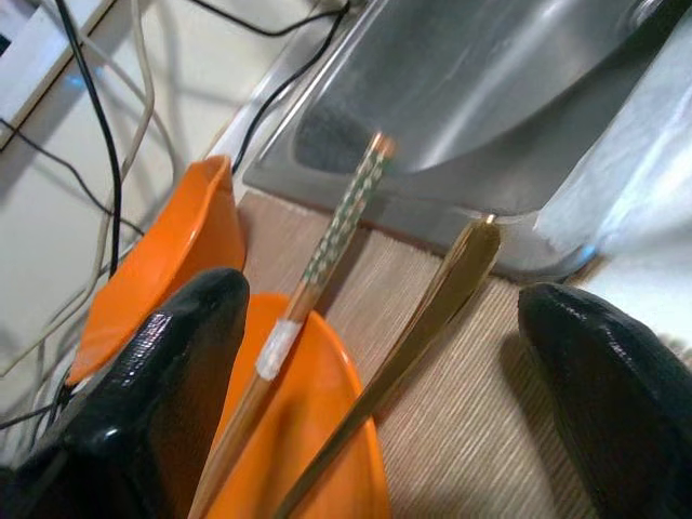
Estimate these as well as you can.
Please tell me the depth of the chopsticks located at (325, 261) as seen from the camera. around 0.194 m
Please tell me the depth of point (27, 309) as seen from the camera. around 0.488 m
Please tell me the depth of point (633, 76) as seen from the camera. around 0.133 m
